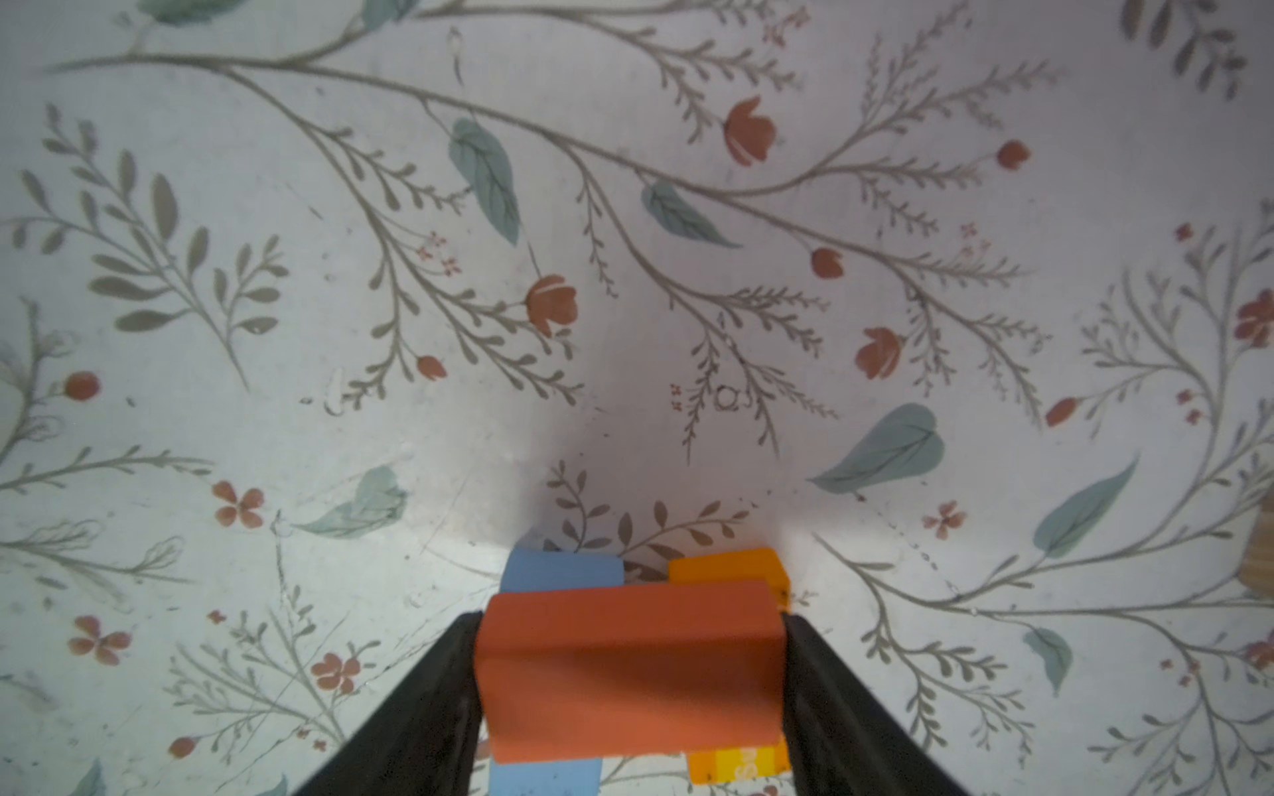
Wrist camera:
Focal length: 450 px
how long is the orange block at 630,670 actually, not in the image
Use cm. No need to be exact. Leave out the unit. 6
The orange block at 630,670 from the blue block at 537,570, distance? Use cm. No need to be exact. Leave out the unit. 3
